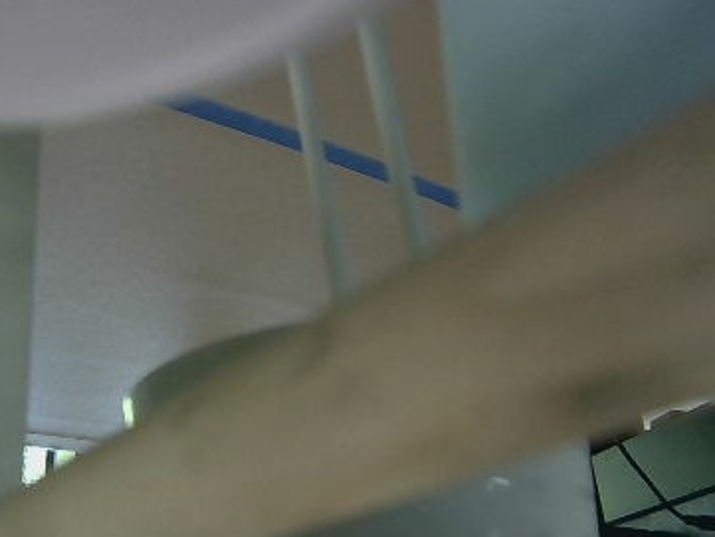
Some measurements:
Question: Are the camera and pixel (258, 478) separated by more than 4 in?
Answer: No.

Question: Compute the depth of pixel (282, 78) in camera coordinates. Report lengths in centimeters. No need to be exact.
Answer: 30 cm.

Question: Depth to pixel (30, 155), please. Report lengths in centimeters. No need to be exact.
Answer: 16 cm.

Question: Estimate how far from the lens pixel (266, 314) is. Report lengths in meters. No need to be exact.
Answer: 0.46 m.

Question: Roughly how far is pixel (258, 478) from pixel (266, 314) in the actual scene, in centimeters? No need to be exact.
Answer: 40 cm.

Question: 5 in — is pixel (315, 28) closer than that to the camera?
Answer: Yes.

